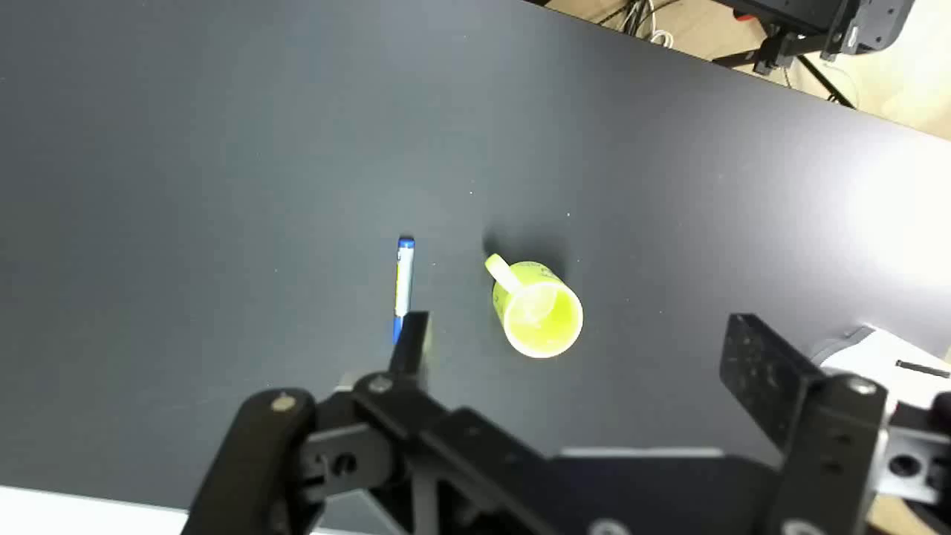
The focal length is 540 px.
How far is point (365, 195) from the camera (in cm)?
61.8
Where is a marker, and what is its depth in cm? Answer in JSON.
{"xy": [407, 244], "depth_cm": 62.4}
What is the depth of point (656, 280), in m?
0.69
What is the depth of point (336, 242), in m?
0.63
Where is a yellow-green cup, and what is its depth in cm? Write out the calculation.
Location: (536, 303)
Endpoints: (520, 262), (557, 354)
Apparent span = sqrt((557 - 520)^2 + (354 - 262)^2) = 99 px
True span ≈ 11.3 cm
Distance from the camera = focal length * true span / apparent span = 540 * 11.3 / 99 = 61.6 cm
